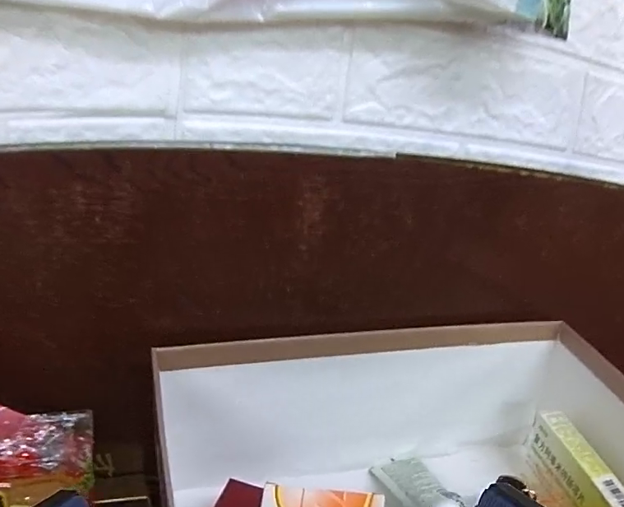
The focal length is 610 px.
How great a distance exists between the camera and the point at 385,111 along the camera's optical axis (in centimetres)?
40.1

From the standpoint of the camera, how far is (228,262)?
0.367 metres

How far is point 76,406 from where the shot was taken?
0.365m

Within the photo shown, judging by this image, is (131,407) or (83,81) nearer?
(83,81)

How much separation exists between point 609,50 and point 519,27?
12.1 cm

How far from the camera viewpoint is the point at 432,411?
0.440 metres

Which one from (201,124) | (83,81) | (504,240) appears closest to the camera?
(83,81)

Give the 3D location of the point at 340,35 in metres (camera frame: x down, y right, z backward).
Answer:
(-0.139, 0.019, -0.374)

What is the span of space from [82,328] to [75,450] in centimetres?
7.4

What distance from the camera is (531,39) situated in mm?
416

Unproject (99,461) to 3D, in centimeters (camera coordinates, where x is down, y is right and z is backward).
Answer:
(13.8, -14.4, -38.1)

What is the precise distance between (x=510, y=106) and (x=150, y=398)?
326 millimetres

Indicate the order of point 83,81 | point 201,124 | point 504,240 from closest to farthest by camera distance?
point 83,81 < point 201,124 < point 504,240

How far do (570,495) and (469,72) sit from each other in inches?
11.83

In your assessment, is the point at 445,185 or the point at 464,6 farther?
the point at 445,185

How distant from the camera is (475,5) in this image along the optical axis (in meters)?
0.346

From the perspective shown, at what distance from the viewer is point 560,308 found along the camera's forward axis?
0.453 m

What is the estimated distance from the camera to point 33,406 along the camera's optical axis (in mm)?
356

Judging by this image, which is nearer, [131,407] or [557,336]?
[131,407]

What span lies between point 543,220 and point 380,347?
0.497 ft

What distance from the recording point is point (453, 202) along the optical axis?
0.398m

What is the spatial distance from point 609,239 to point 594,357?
10.0cm

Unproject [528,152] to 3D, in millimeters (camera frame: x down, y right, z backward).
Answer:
(-80, 164, -447)
